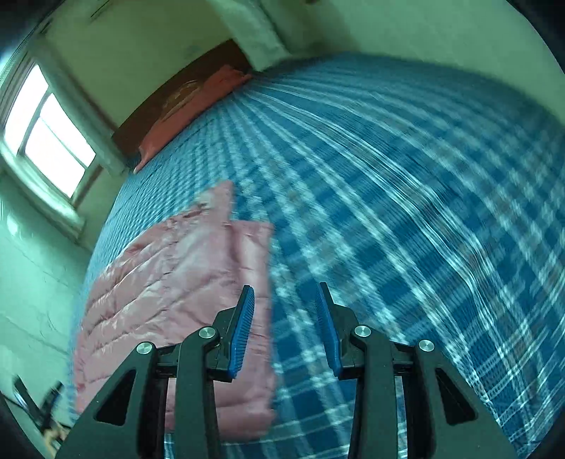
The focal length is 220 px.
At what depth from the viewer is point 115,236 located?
658 mm

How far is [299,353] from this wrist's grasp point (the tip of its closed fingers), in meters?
0.076

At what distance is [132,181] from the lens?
3.731 ft

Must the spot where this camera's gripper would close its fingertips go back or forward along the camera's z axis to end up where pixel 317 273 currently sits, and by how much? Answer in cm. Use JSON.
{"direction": "forward", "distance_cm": 7.5}

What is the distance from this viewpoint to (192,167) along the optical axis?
0.550 meters

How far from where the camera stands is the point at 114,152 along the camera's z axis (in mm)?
1356

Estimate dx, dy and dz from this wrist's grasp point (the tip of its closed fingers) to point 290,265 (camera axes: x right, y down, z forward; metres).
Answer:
(0.003, -0.007, 0.095)

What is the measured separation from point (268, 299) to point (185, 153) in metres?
0.703

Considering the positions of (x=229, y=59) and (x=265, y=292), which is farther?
(x=229, y=59)

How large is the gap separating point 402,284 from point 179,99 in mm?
1587

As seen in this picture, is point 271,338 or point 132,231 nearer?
point 271,338

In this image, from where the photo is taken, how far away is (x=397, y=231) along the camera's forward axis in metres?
0.187

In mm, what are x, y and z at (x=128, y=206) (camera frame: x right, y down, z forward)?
(-714, -137, 788)

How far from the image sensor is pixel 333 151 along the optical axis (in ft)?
0.975

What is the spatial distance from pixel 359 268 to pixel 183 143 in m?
0.952

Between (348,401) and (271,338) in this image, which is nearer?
(348,401)

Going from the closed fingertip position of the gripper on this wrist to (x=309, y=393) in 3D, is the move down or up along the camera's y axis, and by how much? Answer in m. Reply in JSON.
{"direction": "down", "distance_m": 0.091}

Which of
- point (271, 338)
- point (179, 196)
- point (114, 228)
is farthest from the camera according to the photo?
point (114, 228)

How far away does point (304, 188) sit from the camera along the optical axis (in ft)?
0.920

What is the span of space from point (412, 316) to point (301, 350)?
97mm

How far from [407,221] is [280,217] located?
0.149 meters

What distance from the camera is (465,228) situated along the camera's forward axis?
150 mm

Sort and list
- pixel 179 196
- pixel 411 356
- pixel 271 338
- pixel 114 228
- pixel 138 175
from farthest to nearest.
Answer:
1. pixel 138 175
2. pixel 114 228
3. pixel 179 196
4. pixel 271 338
5. pixel 411 356

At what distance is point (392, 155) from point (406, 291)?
17.3 centimetres

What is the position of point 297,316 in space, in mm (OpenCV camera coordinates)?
(10, 73, 190)

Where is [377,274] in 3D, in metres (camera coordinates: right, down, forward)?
(0.078, 0.032, 0.176)

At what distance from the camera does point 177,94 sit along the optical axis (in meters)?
1.121
